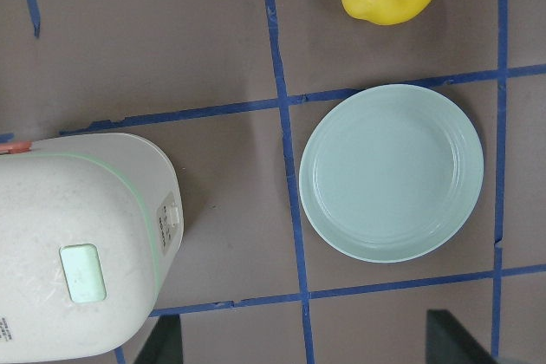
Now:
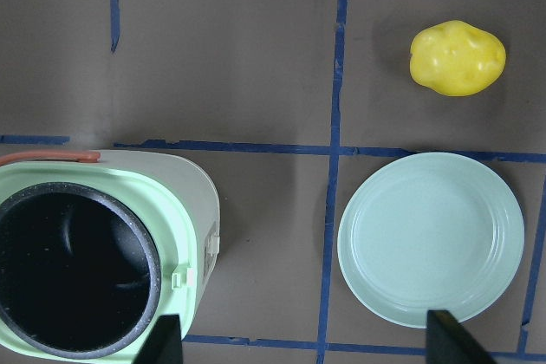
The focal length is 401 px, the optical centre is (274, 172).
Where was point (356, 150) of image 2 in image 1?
[304, 97]
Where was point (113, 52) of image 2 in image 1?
[37, 37]
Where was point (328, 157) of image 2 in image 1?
[277, 109]
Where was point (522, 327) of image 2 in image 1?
[495, 245]
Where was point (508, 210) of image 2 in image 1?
[463, 132]
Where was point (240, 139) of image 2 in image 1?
[186, 105]
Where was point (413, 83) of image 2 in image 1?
[350, 18]
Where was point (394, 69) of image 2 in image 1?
[329, 7]
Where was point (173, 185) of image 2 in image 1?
[110, 160]
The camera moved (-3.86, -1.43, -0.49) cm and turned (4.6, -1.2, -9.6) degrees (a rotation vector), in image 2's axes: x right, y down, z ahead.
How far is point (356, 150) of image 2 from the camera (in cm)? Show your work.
Match in image 1: (304, 97)
Lens distortion: small
Corrected for the turn = (304, 97) rotated by (-4.6, 1.2, 9.6) degrees = (321, 136)
Disparity in x = 321 - 356 = -35 px
Pixels from centre = 321 - 274 = 47 px
Depth = (focal length · move right - pixels from centre · move ahead) / disparity = (401 · (-3.86) - 47 · (-0.49)) / (-35) = (-1547.86 - (-23.03)) / (-35) = -1524.83 / (-35) = 43.6 cm
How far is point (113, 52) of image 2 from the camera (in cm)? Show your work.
Match in image 1: (37, 37)
Lens distortion: small
Corrected for the turn = (37, 37) rotated by (-4.6, 1.2, 9.6) degrees = (76, 38)
Disparity in x = 76 - 113 = -37 px
Pixels from centre = 76 - 274 = -198 px
Depth = (focal length · move right - pixels from centre · move ahead) / disparity = (401 · (-3.86) - (-198) · (-0.49)) / (-37) = (-1547.86 - 97.02) / (-37) = -1644.88 / (-37) = 44.5 cm
